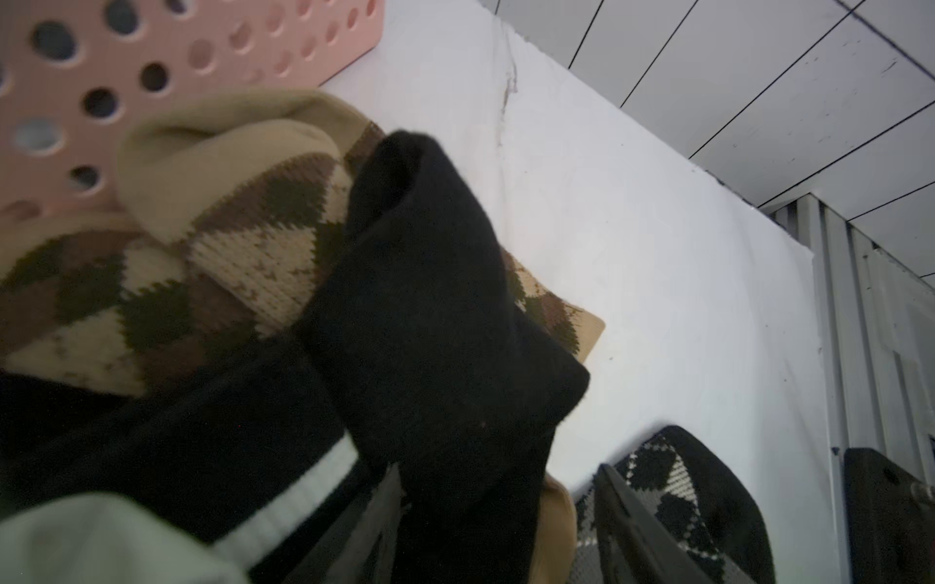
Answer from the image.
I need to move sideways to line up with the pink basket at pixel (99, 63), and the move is 9.2 cm left.
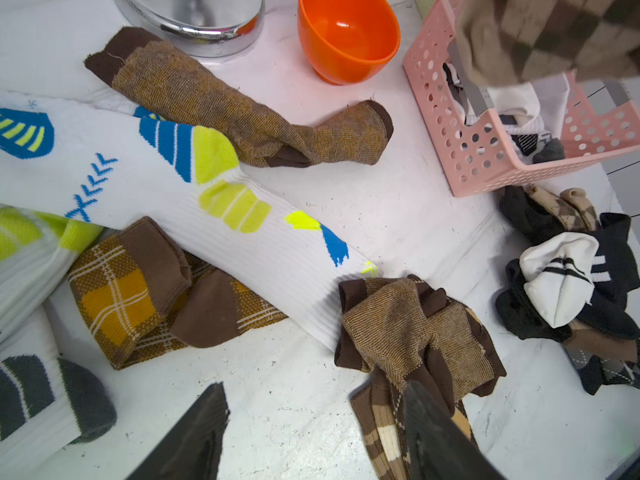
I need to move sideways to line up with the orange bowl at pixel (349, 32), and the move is 5.1 cm right.
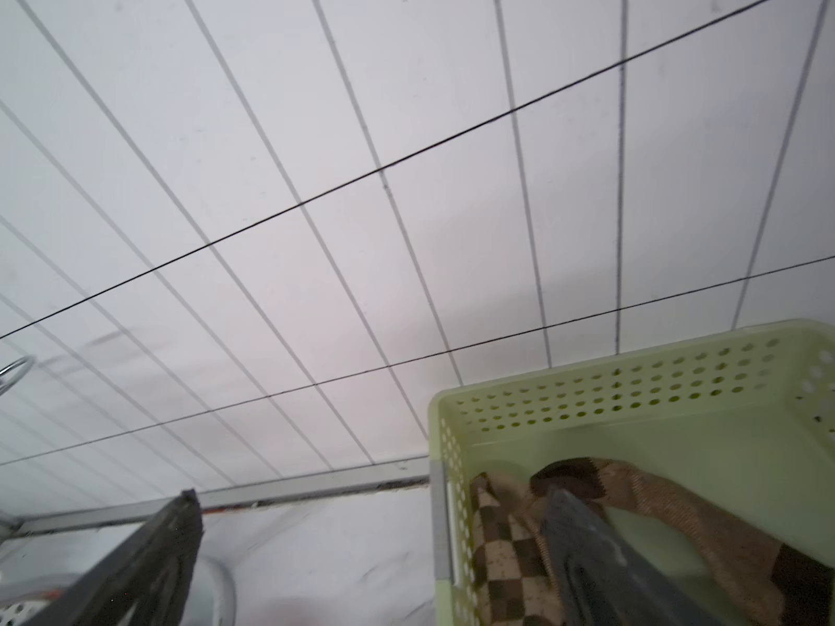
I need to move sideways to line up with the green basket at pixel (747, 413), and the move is 32.3 cm right.
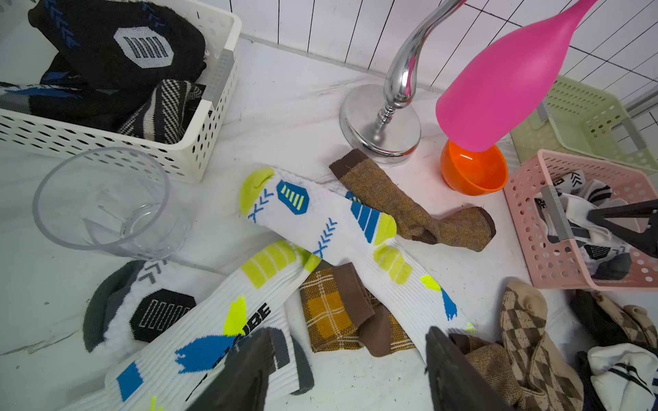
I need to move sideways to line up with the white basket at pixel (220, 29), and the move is 16.5 cm left.
